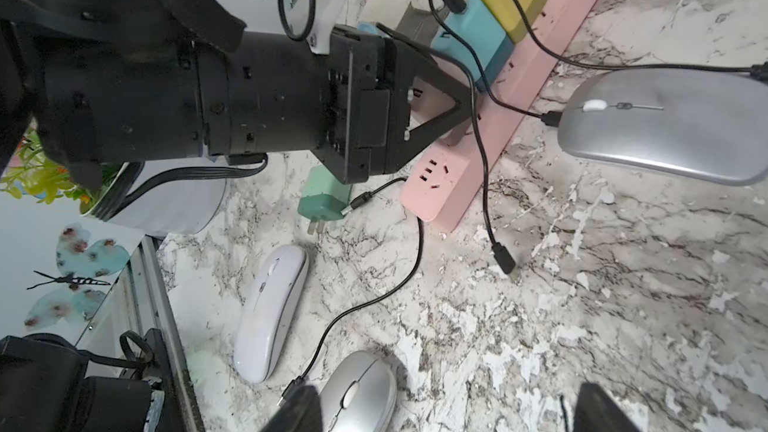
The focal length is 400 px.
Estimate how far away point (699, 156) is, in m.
0.201
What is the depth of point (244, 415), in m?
0.337
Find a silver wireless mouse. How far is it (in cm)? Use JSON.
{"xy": [359, 391], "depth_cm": 25.5}
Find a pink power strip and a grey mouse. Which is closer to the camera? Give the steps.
Pink power strip: at (442, 185), depth: about 27.5 cm
Grey mouse: at (678, 121), depth: about 20.9 cm
Comparison: 20.9 < 27.5
Answer: grey mouse
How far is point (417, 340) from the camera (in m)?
0.270
